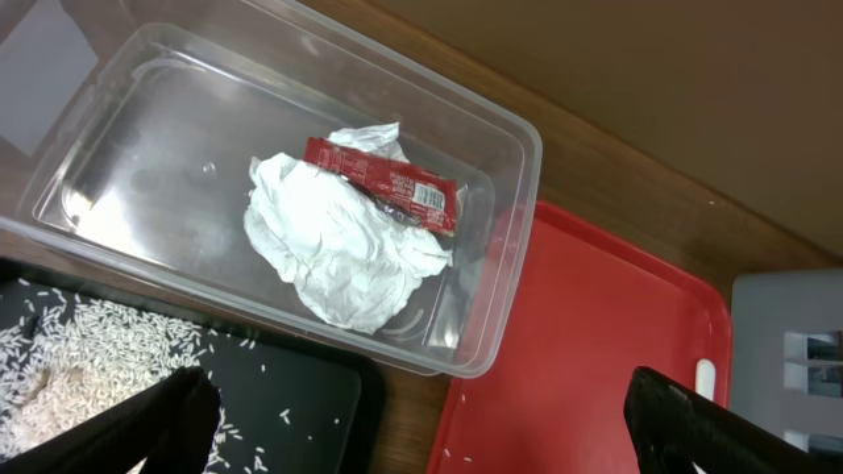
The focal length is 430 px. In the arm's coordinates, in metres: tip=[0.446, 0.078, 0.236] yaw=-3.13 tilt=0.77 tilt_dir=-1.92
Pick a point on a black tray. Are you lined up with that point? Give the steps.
Black tray: at (320, 381)
Where the gripper would land if lowered vertically: (314, 361)
Error right in the image ≈ 0.005 m
Error up in the image ≈ -0.014 m
Image right, in the arm's axes = (cos(yaw), sin(yaw)) = (cos(-3.13), sin(-3.13)) = (-1.000, -0.012)
Image up, in the arm's axes = (-sin(yaw), cos(yaw)) = (0.012, -1.000)
Move = error right · image right + error up · image up = 0.005 · (-1.000, -0.012) + (-0.014) · (0.012, -1.000) = (-0.005, 0.014) m
New position = tip + move = (0.446, 0.078) + (-0.005, 0.014) = (0.441, 0.092) m
Distance to move = √((-0.005)² + 0.014²) = 0.015 m
Lined up (within 0.02 m)? 0.015 < 0.02, so yes
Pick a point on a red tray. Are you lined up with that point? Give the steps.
Red tray: at (613, 314)
Where the gripper would land if lowered vertically: (314, 361)
Error right in the image ≈ 0.284 m
Error up in the image ≈ 0.044 m
Image right, in the arm's axes = (cos(yaw), sin(yaw)) = (cos(-3.13), sin(-3.13)) = (-1.000, -0.012)
Image up, in the arm's axes = (-sin(yaw), cos(yaw)) = (0.012, -1.000)
Move = error right · image right + error up · image up = 0.284 · (-1.000, -0.012) + 0.044 · (0.012, -1.000) = (-0.283, -0.047) m
New position = tip + move = (0.446, 0.078) + (-0.283, -0.047) = (0.163, 0.031) m
Distance to move = √((-0.283)² + (-0.047)²) = 0.287 m
Lined up (within 0.02 m)? 0.287 ≥ 0.02, so no
